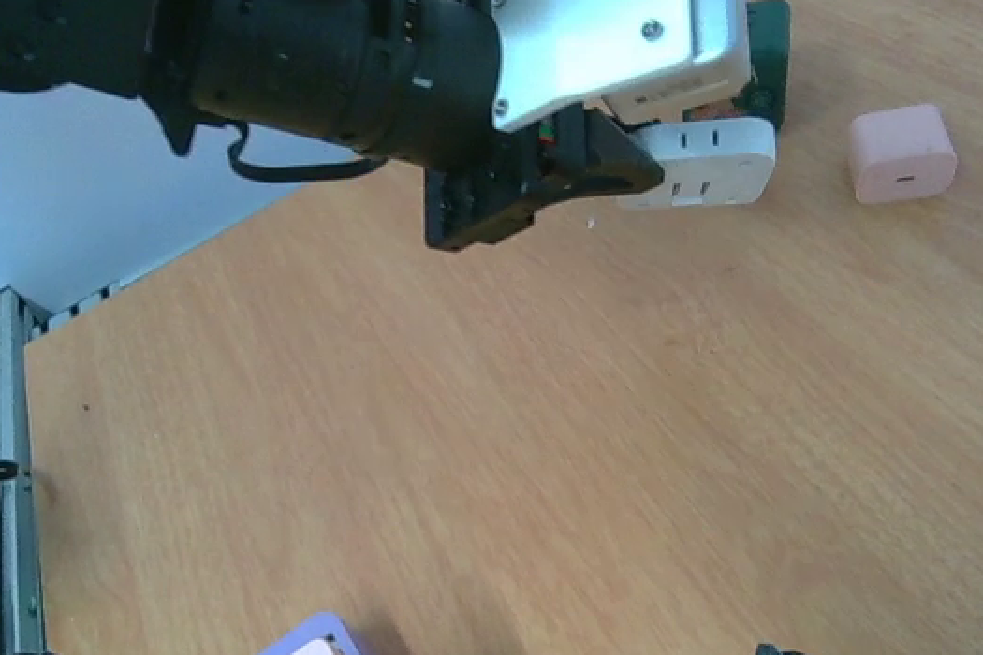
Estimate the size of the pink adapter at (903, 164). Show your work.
True span ≈ 4.8 cm
Endpoints: (895, 110), (908, 198)
Span in the image = √((908 − 895)² + (198 − 110)²) = 89 px
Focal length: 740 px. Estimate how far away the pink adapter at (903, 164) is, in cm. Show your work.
Depth = focal length × true span / span in the image = 740 × 4.8 / 89 = 39.9 cm
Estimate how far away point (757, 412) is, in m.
0.34
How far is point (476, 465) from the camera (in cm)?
37.8
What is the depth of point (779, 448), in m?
0.33
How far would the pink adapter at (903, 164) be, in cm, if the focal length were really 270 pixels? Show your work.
Depth = focal length × true span / span in the image = 270 × 4.8 / 89 = 14.6 cm
